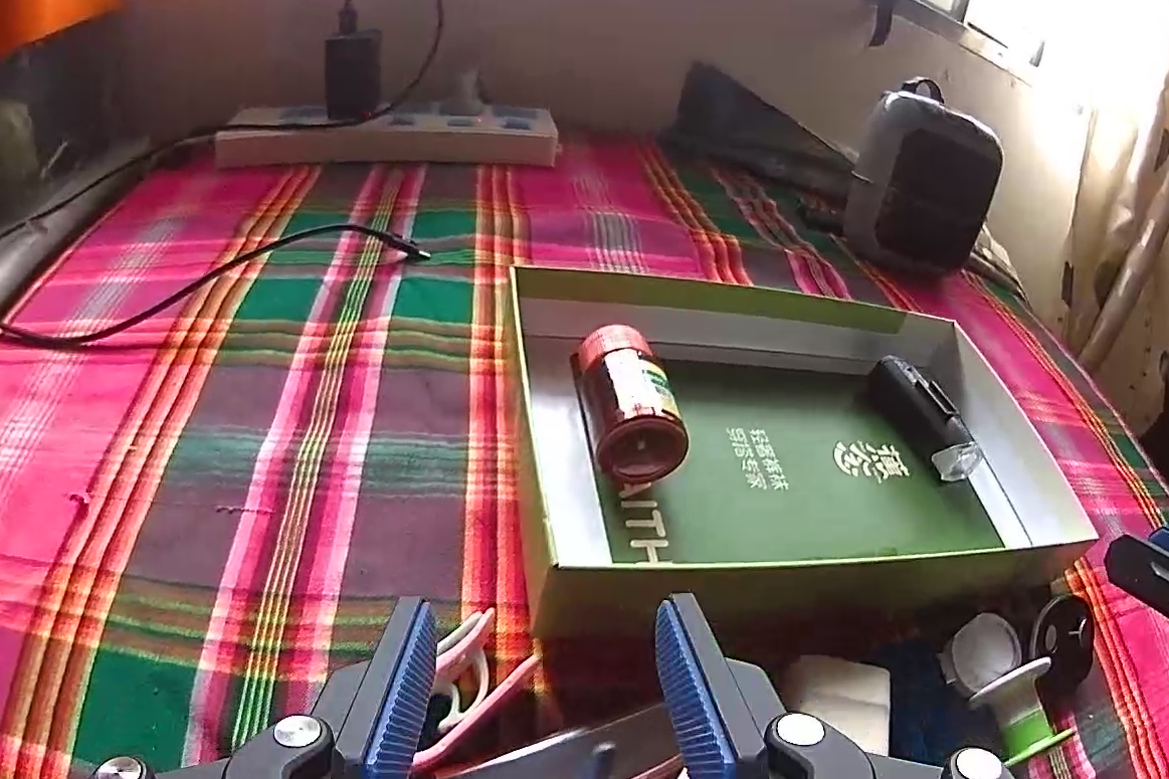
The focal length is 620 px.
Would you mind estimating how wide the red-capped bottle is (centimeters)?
about 3.0 cm
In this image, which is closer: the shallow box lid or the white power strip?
the shallow box lid
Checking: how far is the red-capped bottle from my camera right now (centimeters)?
about 19.7 cm
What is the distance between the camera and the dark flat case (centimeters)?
about 13.8 cm
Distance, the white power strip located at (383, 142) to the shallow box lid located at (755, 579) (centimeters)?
about 38.7 cm
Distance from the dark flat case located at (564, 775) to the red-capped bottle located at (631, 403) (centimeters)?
about 11.4 cm
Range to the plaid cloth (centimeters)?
about 19.3 cm
